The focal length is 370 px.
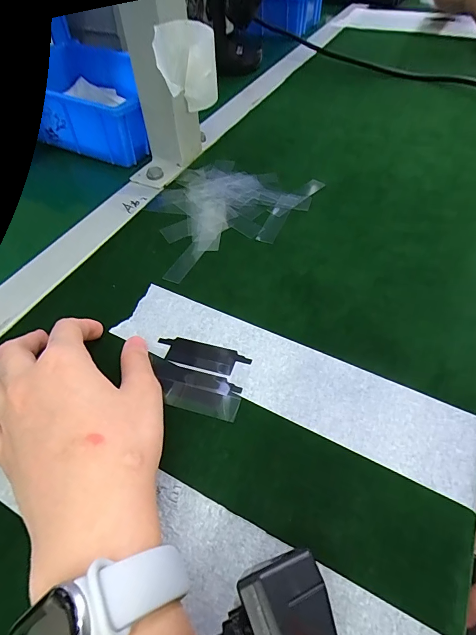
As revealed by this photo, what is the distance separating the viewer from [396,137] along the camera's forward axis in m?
0.430

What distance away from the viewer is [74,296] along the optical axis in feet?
0.930

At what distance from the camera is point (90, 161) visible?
0.429 metres

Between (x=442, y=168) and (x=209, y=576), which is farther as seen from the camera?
(x=442, y=168)

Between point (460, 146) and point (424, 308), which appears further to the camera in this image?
point (460, 146)

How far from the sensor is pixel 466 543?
171mm

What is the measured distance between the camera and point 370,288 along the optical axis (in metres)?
0.276

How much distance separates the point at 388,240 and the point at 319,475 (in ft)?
0.662

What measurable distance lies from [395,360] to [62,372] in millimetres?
191

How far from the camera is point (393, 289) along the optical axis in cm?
27.5

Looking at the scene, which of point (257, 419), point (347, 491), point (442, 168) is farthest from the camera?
point (442, 168)

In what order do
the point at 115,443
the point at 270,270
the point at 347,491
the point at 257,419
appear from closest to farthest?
the point at 115,443, the point at 347,491, the point at 257,419, the point at 270,270

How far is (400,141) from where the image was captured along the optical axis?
0.431m

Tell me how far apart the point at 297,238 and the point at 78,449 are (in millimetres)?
234

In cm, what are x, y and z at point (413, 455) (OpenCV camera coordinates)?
(9.3, 7.3, 19.7)

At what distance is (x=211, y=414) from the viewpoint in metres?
0.217

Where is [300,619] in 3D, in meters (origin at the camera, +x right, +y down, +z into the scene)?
(0.021, 0.103, 0.128)

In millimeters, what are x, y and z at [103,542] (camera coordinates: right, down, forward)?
(-45, 75, 124)

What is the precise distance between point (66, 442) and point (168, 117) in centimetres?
31.9

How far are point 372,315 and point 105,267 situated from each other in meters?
0.211

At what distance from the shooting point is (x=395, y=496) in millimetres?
185

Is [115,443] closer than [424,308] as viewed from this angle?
Yes

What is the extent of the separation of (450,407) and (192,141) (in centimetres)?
34.1
